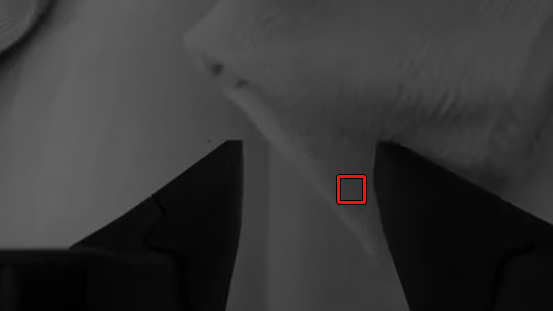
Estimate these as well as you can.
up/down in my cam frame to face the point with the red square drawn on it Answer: down
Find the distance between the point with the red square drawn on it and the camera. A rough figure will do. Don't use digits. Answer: twelve centimetres
